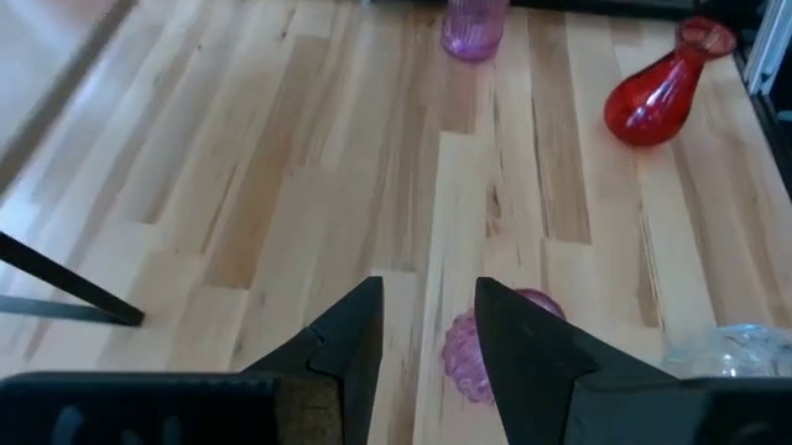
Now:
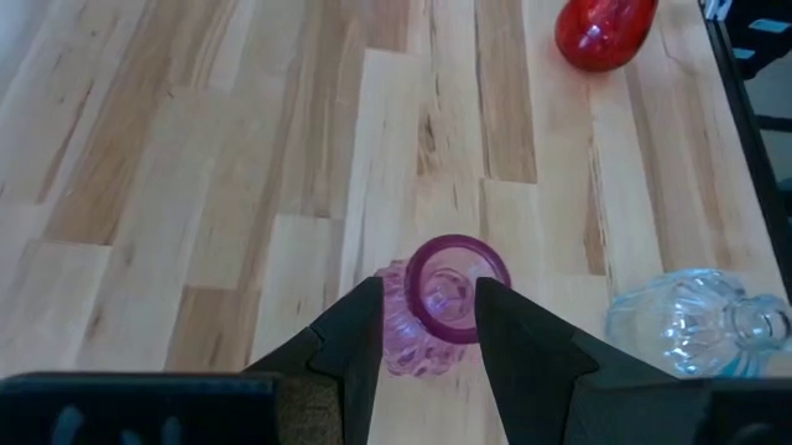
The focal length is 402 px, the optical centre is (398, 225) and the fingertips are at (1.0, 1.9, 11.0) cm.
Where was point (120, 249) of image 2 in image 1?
[256, 292]
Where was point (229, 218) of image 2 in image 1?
[335, 271]
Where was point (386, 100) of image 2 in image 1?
[459, 175]
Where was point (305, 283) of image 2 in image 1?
[396, 325]
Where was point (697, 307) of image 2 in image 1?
[745, 359]
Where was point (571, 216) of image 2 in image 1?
[623, 273]
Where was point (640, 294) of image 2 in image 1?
[692, 347]
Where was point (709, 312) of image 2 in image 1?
[756, 364]
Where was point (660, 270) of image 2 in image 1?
[713, 324]
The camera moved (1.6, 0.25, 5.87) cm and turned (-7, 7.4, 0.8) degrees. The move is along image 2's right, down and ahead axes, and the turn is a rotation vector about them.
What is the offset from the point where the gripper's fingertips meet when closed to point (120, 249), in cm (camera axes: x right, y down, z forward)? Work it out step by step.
Match in image 1: (256, 292)
Lens distortion: small
With the camera's turn undone = (256, 292) rotated by (7, -7.4, -0.8) degrees = (198, 247)
Shift in x = 198 - 120 = 78 px
Pixels from centre = 198 - 398 = -200 px
Depth = (focal length * move right - pixels from centre * move ahead) / shift = (402 * 1.6 - (-200) * 5.87) / 78 = (643.2 - (-1174)) / 78 = 1817.2 / 78 = 23.3 cm
Right of the camera ~ -16.3 cm
Down from the camera ~ 1.4 cm
From the fingertips = (right, down, depth) - fingertips = (-16.3, 1.4, 23.3) - (1.0, 1.9, 11.0) = (-17.3, -0.5, 12.3) cm
Would the fingertips close on that exact spot? no
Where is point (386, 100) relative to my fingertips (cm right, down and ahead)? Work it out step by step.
Match in image 1: (459, 175)
Lens distortion: small
With the camera's turn undone = (459, 175) rotated by (7, -7.4, -0.8) degrees = (406, 124)
Shift in y = 124 - 100 = 24 px
Pixels from centre = 124 - 225 = -101 px
Depth = (focal length * move down - pixels from centre * move ahead) / shift = (402 * 0.25 - (-101) * 5.87) / 24 = (100.5 - (-592.87)) / 24 = 693.37 / 24 = 28.9 cm
Right of the camera = (x - centre x) * depth / focal length = (386 - 398) * 28.9 / 402 = -0.9 cm
Down from the camera = (y - centre y) * depth / focal length = (100 - 225) * 28.9 / 402 = -9.0 cm
From the fingertips = (right, down, depth) - fingertips = (-0.9, -9.0, 28.9) - (1.0, 1.9, 11.0) = (-1.9, -10.9, 17.9) cm
Would the fingertips close on that exact spot? no
